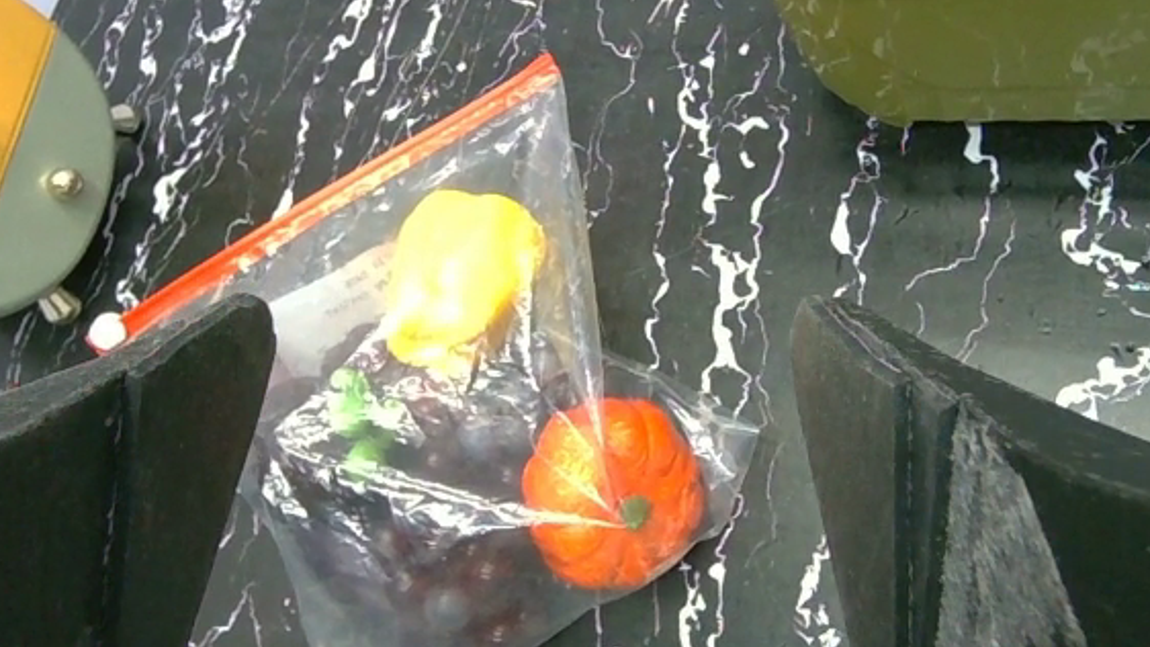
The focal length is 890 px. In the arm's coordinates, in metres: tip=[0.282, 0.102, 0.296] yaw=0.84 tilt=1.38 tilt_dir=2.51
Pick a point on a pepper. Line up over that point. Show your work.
Pepper: pixel (471, 240)
Going straight down, the gripper lands at: (847, 521)
Offset right in the image ≈ -0.134 m
Offset up in the image ≈ 0.123 m
Image right, in the arm's axes = (cos(yaw), sin(yaw)) = (cos(0.84), sin(0.84)) = (0.667, 0.745)
Image up, in the arm's axes = (-sin(yaw), cos(yaw)) = (-0.745, 0.667)
Move = offset right × image right + offset up × image up = -0.134 × (0.667, 0.745) + 0.123 × (-0.745, 0.667) = (-0.181, -0.018) m
New position = tip + move = (0.282, 0.102) + (-0.181, -0.018) = (0.101, 0.084) m
Length of the move = √((-0.181)² + (-0.018)²) = 0.182 m
Lined up to begin with (within 0.02 m)? 0.182 ≥ 0.02, so no
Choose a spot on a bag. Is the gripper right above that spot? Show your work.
Bag: pixel (490, 478)
Going straight down, the gripper lands at: (847, 521)
Offset right in the image ≈ -0.133 m
Offset up in the image ≈ 0.019 m
Image right, in the arm's axes = (cos(yaw), sin(yaw)) = (cos(0.84), sin(0.84)) = (0.667, 0.745)
Image up, in the arm's axes = (-sin(yaw), cos(yaw)) = (-0.745, 0.667)
Move = offset right × image right + offset up × image up = -0.133 × (0.667, 0.745) + 0.019 × (-0.745, 0.667) = (-0.103, -0.086) m
New position = tip + move = (0.282, 0.102) + (-0.103, -0.086) = (0.179, 0.016) m
Length of the move = √((-0.103)² + (-0.086)²) = 0.134 m
Lined up (within 0.02 m)? 0.134 ≥ 0.02, so no
